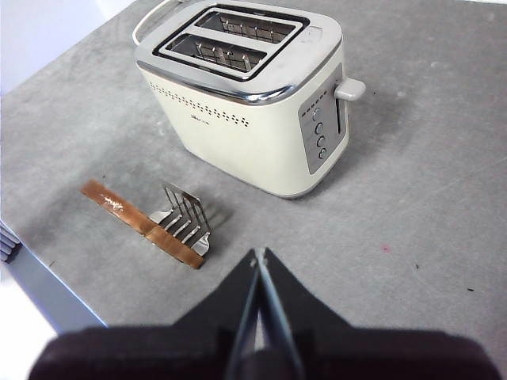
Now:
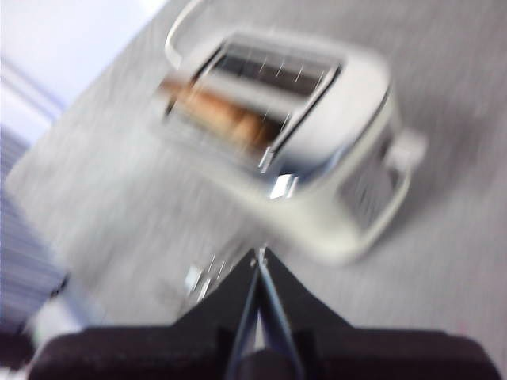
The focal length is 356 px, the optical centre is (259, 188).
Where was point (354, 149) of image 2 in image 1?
[315, 75]
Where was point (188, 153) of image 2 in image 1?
[171, 85]
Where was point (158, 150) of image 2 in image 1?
[120, 120]
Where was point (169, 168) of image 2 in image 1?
[131, 134]
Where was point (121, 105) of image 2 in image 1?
[81, 83]
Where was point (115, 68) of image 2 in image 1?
[76, 52]
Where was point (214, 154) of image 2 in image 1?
[199, 80]
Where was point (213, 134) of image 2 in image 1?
[198, 66]
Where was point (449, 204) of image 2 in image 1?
[377, 157]
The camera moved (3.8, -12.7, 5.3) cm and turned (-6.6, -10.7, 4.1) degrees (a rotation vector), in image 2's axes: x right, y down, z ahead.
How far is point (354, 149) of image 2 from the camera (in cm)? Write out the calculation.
In image 1: (315, 75)
Lens distortion: small
With the camera's turn undone = (315, 75) rotated by (6.6, 10.7, -4.1) degrees = (380, 14)
Shift in y = 14 - 149 = -135 px
Pixels from centre = 14 - 188 = -174 px
Depth = (focal length * move down - pixels from centre * move ahead) / shift = (356 * (-12.7) - (-174) * 5.3) / (-135) = (-4521.2 - (-922.2)) / (-135) = -3599 / (-135) = 26.7 cm
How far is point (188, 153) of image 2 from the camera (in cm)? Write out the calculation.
In image 1: (171, 85)
Lens distortion: small
With the camera's turn undone = (171, 85) rotated by (6.6, 10.7, -4.1) degrees = (229, 47)
Shift in y = 47 - 153 = -106 px
Pixels from centre = 47 - 188 = -141 px
Depth = (focal length * move down - pixels from centre * move ahead) / shift = (356 * (-12.7) - (-141) * 5.3) / (-106) = (-4521.2 - (-747.3)) / (-106) = -3773.9 / (-106) = 35.6 cm
